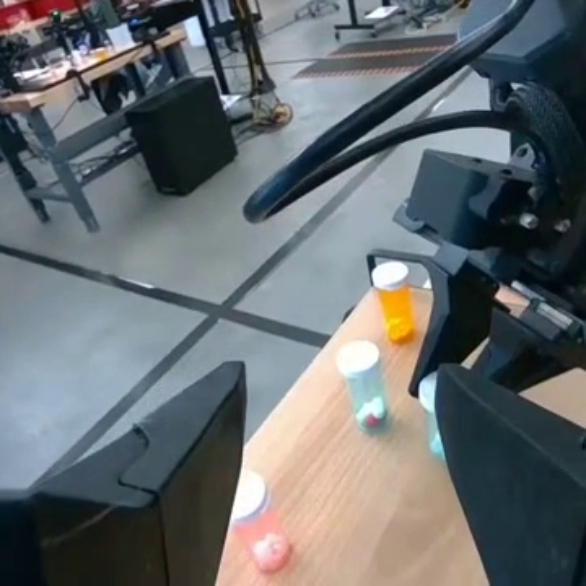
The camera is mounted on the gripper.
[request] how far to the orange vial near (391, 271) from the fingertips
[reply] The orange vial near (391, 271) sits 28.6 centimetres from the gripper's fingertips.
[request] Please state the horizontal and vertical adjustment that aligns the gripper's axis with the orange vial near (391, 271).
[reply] Aligning the claw with the orange vial near (391, 271) in the end effector's frame takes 5.4 centimetres right and 5.9 centimetres down.
